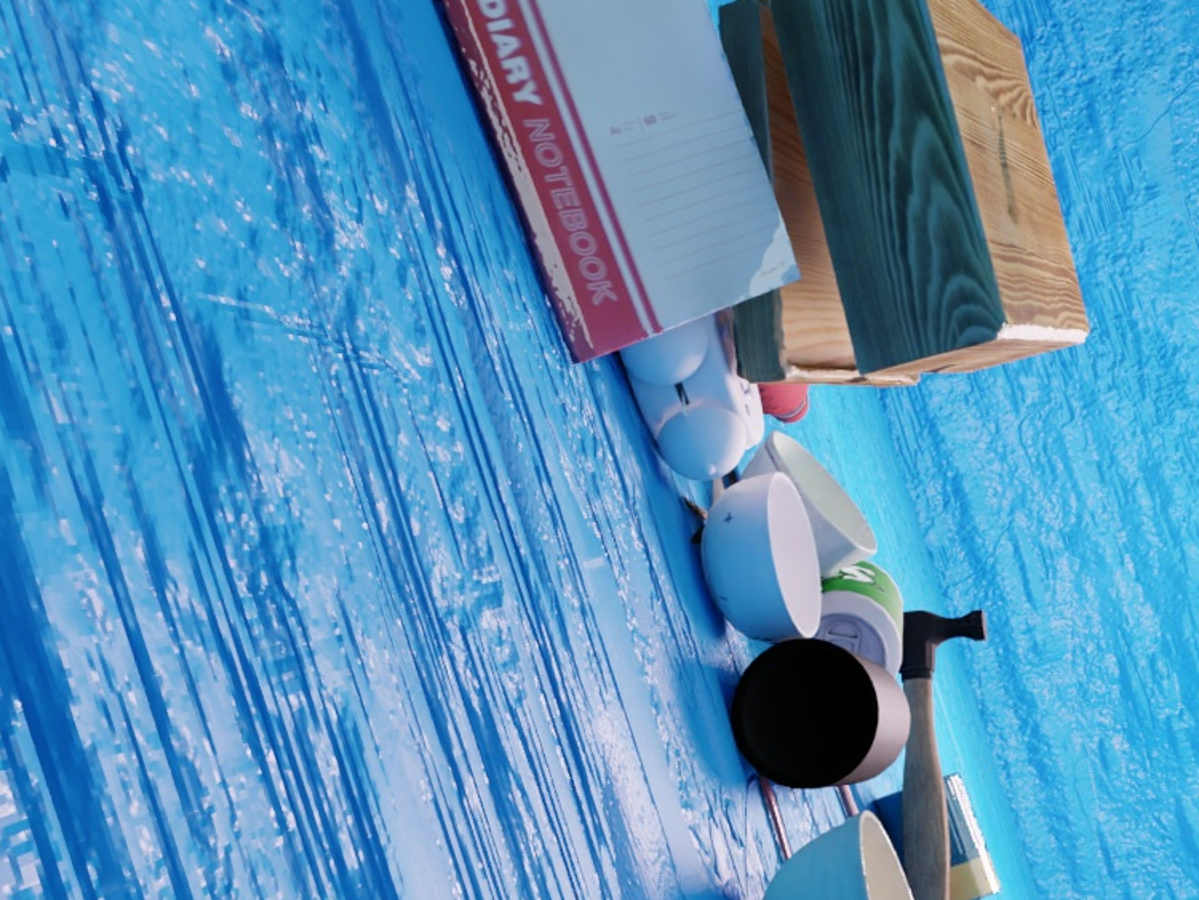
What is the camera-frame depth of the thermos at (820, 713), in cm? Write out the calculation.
Edges: (730, 715), (910, 715)
Real size across the view ≈ 11.4 cm
Apparent size = 910 − 730 = 180 px
Focal length ≈ 1470 px
Distance from the camera = focal length × real size / apparent size = 1470 × 11.4 / 180 = 93.1 cm
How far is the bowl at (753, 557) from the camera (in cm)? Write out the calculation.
Edges: (768, 473), (768, 642)
Real size across the view ≈ 10.5 cm
Apparent size = 642 − 473 = 169 px
Distance from the camera = focal length × real size / apparent size = 1470 × 10.5 / 169 = 91.3 cm
